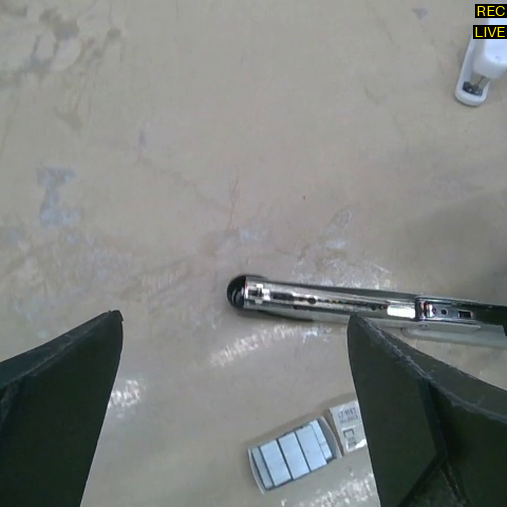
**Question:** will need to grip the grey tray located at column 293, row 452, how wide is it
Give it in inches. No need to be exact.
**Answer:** 1 inch

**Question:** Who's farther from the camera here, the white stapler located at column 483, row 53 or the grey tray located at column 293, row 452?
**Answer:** The white stapler

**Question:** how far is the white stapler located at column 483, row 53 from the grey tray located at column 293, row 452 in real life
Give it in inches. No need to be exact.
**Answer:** 15 inches

